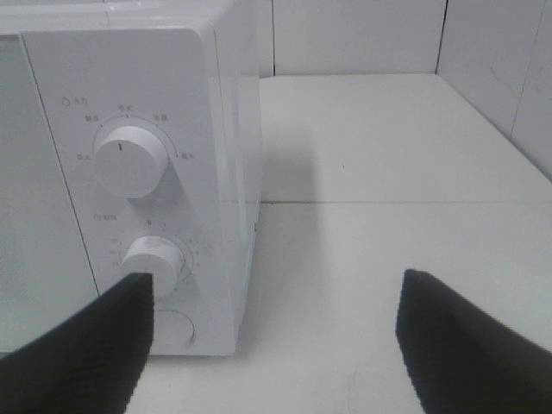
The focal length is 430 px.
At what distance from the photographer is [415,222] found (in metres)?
0.51

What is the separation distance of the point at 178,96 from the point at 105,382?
16.8 cm

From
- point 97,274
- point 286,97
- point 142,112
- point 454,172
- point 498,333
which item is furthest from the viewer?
point 286,97

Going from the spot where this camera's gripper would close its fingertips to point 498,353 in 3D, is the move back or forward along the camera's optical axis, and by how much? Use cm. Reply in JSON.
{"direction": "back", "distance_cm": 4.3}

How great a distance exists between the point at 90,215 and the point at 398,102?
73.6 cm

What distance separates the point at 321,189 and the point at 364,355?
0.27 m

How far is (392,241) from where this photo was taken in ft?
1.57

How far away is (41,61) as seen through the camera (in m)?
0.22

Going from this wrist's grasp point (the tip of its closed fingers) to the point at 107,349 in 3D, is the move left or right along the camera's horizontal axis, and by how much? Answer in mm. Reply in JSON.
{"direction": "left", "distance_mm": 35}

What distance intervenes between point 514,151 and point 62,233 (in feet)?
2.14

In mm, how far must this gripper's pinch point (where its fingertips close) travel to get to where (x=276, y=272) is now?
319

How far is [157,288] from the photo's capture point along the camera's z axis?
27.5 centimetres

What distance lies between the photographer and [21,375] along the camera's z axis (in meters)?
0.07

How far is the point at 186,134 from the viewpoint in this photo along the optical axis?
24.2 centimetres

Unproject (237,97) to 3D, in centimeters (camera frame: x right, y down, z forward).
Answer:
(-2.9, -7.0, 32.5)

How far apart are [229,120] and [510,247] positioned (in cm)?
35.5

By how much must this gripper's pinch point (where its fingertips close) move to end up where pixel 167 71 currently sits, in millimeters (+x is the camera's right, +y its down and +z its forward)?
(-56, -93, 103)

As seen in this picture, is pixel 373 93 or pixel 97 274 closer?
pixel 97 274

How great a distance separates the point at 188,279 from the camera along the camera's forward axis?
29.2 centimetres

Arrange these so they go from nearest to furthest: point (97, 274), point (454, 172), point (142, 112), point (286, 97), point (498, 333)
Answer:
point (498, 333) < point (142, 112) < point (97, 274) < point (454, 172) < point (286, 97)

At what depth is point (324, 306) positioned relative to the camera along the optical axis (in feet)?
1.29

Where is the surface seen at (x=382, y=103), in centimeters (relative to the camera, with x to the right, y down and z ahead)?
(21.7, -17.7, 88.0)

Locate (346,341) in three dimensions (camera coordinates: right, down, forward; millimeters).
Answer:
(58, 125, 359)

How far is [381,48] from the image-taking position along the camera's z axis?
0.94 metres

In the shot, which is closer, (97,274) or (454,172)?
(97,274)

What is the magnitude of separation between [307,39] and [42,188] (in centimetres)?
77.8
